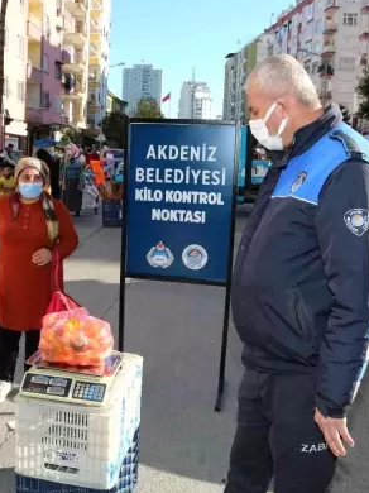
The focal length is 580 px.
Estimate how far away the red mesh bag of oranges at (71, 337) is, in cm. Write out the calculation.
Edge pixels: (40, 338), (113, 338)
Actual size ≈ 35.8 cm
Size in pixels = 113 - 40 = 73 px
Depth = focal length × actual size / size in pixels = 580 × 35.8 / 73 = 284.4 cm
